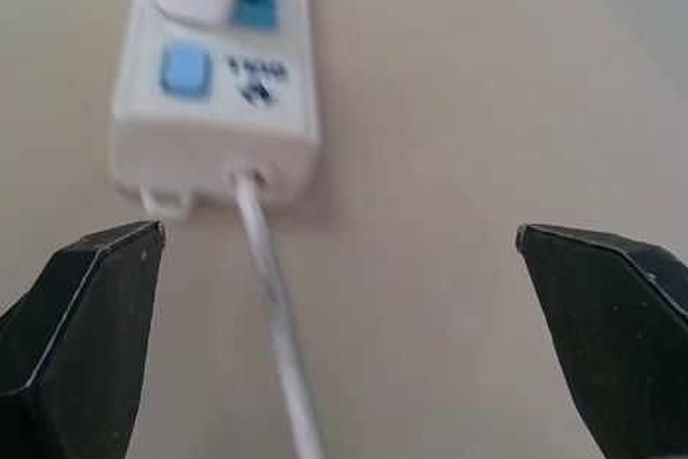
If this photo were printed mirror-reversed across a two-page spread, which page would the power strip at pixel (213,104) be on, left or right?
right
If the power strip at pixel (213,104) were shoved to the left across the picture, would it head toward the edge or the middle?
the edge
